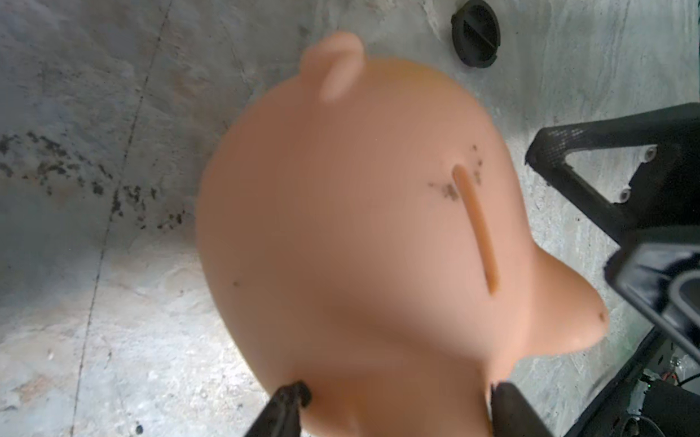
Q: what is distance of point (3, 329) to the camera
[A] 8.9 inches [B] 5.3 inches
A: [B]
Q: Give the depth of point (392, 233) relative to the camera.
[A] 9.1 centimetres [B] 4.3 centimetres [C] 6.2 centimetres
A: [A]
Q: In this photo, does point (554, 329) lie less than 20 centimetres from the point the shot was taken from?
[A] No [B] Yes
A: [B]
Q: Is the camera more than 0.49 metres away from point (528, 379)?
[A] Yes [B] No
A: [B]
